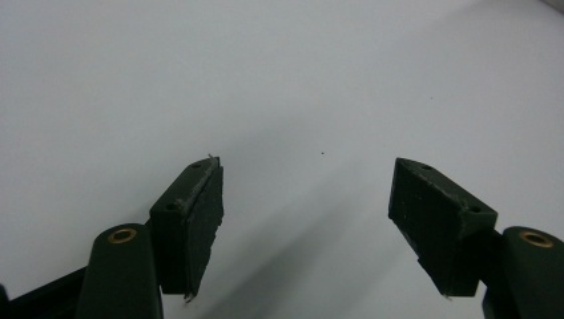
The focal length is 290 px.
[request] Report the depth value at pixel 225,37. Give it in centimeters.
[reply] Maybe 19.7 cm.
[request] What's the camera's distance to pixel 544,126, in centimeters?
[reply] Its depth is about 20.0 cm.
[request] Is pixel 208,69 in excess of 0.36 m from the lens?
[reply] no
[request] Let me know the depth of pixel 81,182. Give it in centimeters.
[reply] Close to 13.2 cm.
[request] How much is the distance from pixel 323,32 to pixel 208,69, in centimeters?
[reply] My estimate is 9.4 cm.
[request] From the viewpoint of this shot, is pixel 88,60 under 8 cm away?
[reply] no
